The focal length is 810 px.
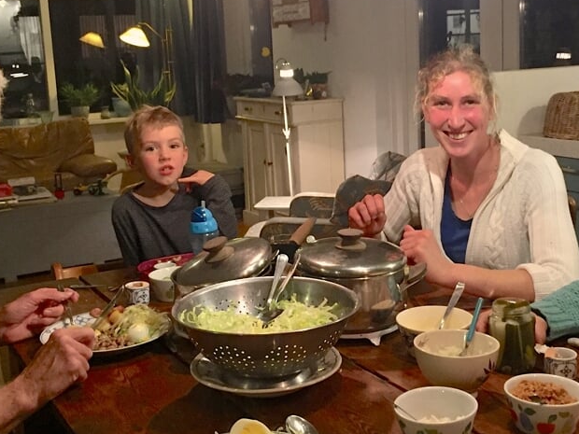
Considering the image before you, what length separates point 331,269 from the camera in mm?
1645

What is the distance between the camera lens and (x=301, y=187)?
5.62 m

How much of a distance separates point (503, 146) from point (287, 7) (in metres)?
4.00

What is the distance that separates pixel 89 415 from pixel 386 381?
21.0 inches

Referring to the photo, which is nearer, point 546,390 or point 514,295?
point 546,390

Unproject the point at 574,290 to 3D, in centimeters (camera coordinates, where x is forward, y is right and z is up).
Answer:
(167, 60, -15)

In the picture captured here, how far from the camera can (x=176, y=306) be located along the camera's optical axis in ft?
4.97

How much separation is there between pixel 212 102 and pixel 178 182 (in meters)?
4.35

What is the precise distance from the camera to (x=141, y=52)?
7.21m

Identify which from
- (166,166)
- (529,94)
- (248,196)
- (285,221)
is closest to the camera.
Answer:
(285,221)

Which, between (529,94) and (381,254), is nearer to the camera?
(381,254)

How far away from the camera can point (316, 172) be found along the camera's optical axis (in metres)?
5.67

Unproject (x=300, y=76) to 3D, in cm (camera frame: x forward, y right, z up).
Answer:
(581, 8, 100)

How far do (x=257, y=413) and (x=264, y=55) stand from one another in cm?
563

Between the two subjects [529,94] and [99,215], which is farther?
[99,215]

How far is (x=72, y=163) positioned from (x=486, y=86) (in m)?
4.52

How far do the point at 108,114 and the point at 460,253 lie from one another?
5.31 metres

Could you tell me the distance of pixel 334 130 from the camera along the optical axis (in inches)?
223

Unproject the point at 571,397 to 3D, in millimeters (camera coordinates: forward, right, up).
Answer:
(1251, 442, -283)

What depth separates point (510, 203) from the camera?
7.12 feet

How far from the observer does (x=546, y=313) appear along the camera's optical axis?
1.62 m

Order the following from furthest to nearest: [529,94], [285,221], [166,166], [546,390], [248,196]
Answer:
[248,196] → [529,94] → [166,166] → [285,221] → [546,390]

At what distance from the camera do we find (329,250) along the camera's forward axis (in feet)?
5.62
